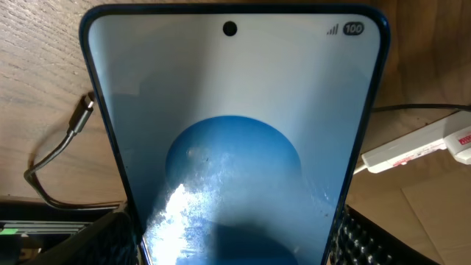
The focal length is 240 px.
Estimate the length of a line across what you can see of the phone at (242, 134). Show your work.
True span ≈ 8.0 cm
Edge pixels: (108, 134), (363, 134)
Span in pixels = 363 - 108 = 255 px
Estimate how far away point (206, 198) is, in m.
0.086
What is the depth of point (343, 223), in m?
0.088
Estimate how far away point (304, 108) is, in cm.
7.0
